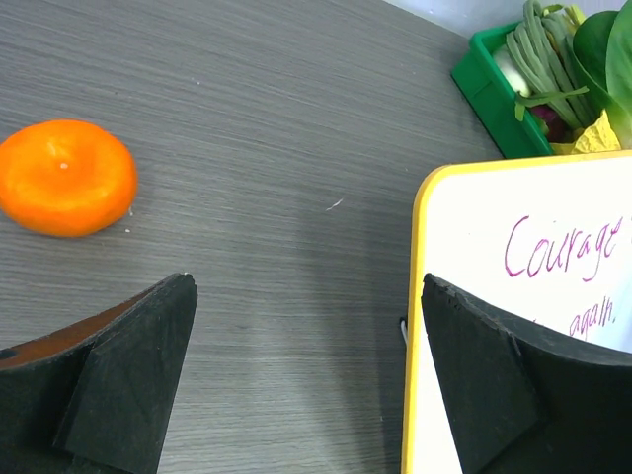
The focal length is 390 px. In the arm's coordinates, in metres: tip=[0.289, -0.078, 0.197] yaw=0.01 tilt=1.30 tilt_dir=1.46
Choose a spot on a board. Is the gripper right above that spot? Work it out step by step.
Board: at (529, 234)
Spot straight below the gripper: (216, 345)
Error right in the image ≈ 0.185 m
Error up in the image ≈ 0.067 m
Image right, in the arm's axes = (cos(yaw), sin(yaw)) = (cos(0.01), sin(0.01)) = (1.000, 0.010)
Image up, in the arm's axes = (-sin(yaw), cos(yaw)) = (-0.010, 1.000)
Move = error right × image right + error up × image up = 0.185 × (1.000, 0.010) + 0.067 × (-0.010, 1.000) = (0.184, 0.069) m
New position = tip + move = (0.289, -0.078) + (0.184, 0.069) = (0.473, -0.009) m
Length of the move = √(0.184² + 0.069²) = 0.197 m
Lined up (within 0.02 m)? 0.197 ≥ 0.02, so no
